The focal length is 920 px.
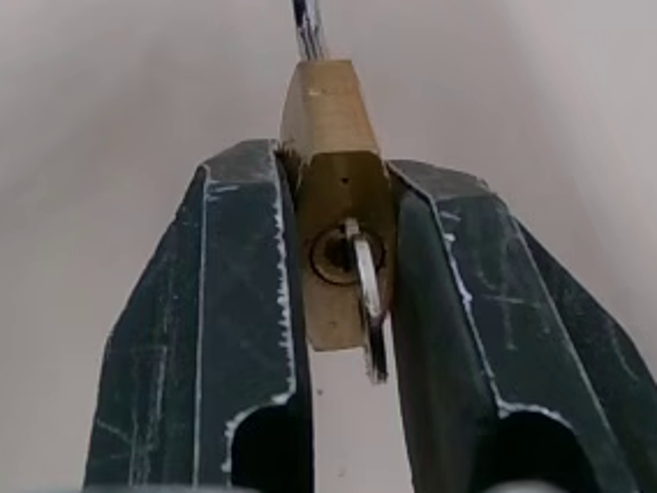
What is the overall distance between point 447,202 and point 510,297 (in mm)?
14

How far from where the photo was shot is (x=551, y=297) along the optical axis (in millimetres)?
77

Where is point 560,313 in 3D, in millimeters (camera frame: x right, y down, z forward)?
(18, 5, 75)

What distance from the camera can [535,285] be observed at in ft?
0.248

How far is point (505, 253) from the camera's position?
7.8cm

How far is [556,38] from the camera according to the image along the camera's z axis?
0.229 meters

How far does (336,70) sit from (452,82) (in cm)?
12.3

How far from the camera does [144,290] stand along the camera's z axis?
0.076 metres

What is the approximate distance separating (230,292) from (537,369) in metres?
0.023

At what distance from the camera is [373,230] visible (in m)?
0.098

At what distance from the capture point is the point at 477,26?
238mm

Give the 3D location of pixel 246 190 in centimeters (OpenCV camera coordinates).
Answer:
(-0.8, -0.5, 8.8)

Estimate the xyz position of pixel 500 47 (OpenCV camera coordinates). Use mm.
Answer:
(44, -51, 233)

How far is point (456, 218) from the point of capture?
8.2 centimetres

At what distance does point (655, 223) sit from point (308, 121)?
120 millimetres

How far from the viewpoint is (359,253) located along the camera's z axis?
98mm
